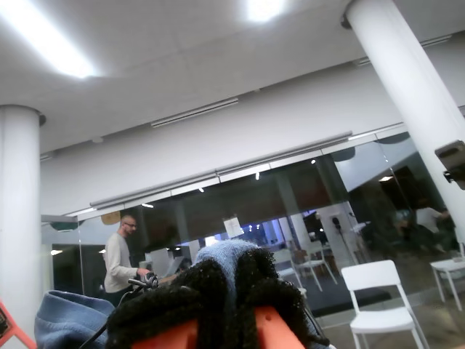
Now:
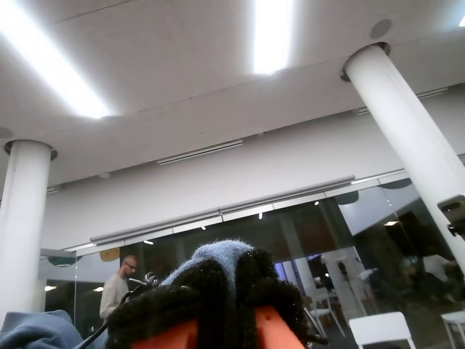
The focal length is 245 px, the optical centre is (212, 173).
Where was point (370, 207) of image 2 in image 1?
[366, 163]
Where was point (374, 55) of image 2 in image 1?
out of view
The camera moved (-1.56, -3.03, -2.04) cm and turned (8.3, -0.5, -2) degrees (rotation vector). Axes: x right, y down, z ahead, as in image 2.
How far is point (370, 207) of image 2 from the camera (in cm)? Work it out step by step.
Same point in image 1: (366, 163)
Lens distortion: small
Corrected for the turn = (366, 163) rotated by (-8.3, 0.5, 2) degrees = (370, 204)
Shift in y = 204 - 207 = -3 px, too small to triangulate
Depth by eye: about 260.5 cm
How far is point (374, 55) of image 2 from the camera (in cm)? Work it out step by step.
Same point in image 1: out of view, so can't triangulate
Depth by eye: about 162.2 cm
